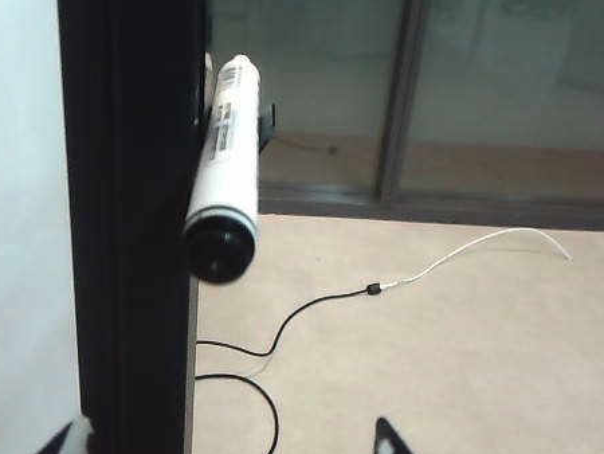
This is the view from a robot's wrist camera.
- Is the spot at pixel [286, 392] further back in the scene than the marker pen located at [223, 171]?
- yes
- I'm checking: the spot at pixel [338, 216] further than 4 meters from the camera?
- no
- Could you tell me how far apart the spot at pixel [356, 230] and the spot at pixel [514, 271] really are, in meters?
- roughly 0.4 meters
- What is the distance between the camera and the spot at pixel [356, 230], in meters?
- roughly 1.8 meters
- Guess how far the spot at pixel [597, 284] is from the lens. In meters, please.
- roughly 1.7 meters
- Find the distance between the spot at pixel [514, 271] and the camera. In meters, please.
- roughly 1.7 meters
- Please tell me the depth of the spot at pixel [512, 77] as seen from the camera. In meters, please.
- roughly 1.7 meters
